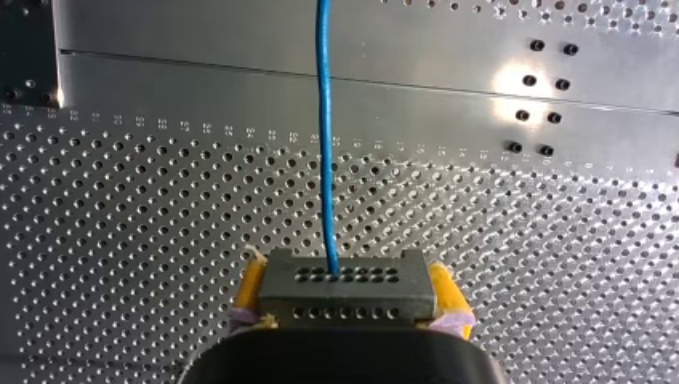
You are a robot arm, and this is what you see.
Using depth, how far is the spot at (176, 167) from the spot at (143, 87)?
[a] 14.0 inches
[b] 5.0 inches
[c] 8.4 inches
[d] 3.0 inches
[d] 3.0 inches
what is distance of the spot at (348, 204) to the camera
[a] 18.4 inches
[b] 6.5 inches
[c] 11.0 inches
[a] 18.4 inches
How far is it from the spot at (550, 122) over to the spot at (40, 26)?
[a] 49.8 inches
[b] 17.9 inches
[c] 29.9 inches
[d] 10.7 inches
[b] 17.9 inches
The spot at (176, 167) is how far from the camera?
[a] 48.4 inches
[b] 29.4 inches
[c] 17.9 inches
[c] 17.9 inches
Give the depth of the spot at (40, 26) relative to the camera.
[a] 16.2 inches
[b] 10.6 inches
[a] 16.2 inches
Compute the depth of the spot at (143, 87) in camera coordinates.
[a] 9.6 inches
[b] 53.5 inches
[c] 30.2 inches
[d] 17.0 inches
[d] 17.0 inches
I want to know how far the spot at (297, 188) is from the spot at (478, 135).
[a] 11.6 inches
[b] 7.0 inches
[b] 7.0 inches
Tell me the distance from the viewpoint to the spot at (297, 188).
[a] 18.2 inches
[b] 32.1 inches
[c] 10.3 inches
[a] 18.2 inches
